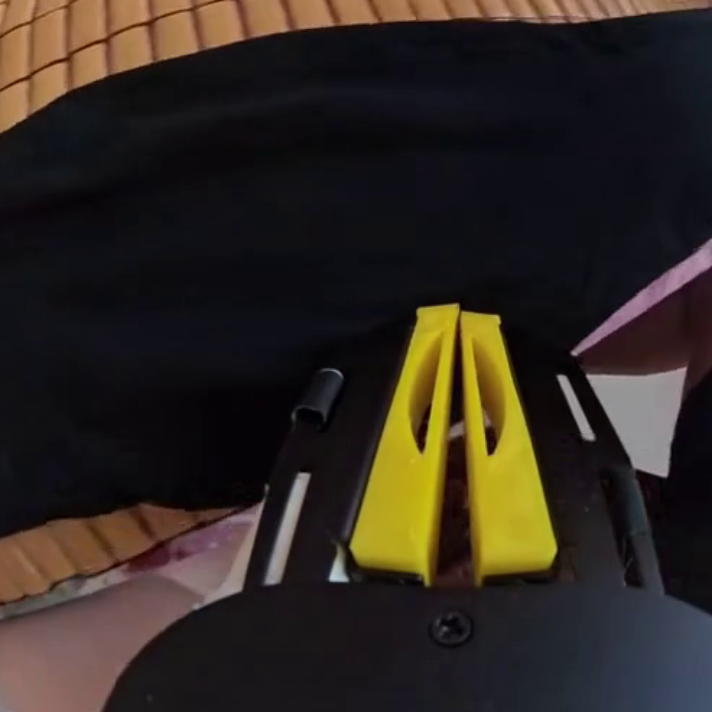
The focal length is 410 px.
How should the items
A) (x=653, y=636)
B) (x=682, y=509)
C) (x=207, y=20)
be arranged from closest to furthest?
(x=653, y=636), (x=207, y=20), (x=682, y=509)

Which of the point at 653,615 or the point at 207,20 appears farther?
the point at 207,20

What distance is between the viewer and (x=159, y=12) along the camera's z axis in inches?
5.98

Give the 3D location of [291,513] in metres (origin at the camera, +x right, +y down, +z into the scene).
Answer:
(-0.013, 0.029, 0.074)

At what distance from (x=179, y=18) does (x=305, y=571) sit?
233 millimetres

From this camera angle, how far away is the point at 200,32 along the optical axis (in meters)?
0.156

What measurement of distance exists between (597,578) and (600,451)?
27 mm

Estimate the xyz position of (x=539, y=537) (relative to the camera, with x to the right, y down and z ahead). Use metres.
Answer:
(0.029, 0.032, 0.061)

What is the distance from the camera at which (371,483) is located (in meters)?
0.076

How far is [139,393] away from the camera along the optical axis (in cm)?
14.5

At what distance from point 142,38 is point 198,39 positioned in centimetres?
3.1

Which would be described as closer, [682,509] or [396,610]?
[396,610]

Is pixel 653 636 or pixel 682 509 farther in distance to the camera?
pixel 682 509

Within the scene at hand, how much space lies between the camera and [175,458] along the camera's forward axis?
0.504 ft

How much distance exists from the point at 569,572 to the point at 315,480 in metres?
0.048

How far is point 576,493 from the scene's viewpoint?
0.065m

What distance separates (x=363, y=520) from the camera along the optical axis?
0.231 feet

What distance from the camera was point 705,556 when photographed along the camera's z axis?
0.180 meters

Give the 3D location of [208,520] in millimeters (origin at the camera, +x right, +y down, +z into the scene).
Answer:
(-66, 70, 168)

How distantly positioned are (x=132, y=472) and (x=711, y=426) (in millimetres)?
356

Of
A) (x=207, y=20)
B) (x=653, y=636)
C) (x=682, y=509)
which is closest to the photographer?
(x=653, y=636)

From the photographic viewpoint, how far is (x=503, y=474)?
0.072 metres

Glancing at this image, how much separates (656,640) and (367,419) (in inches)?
2.63
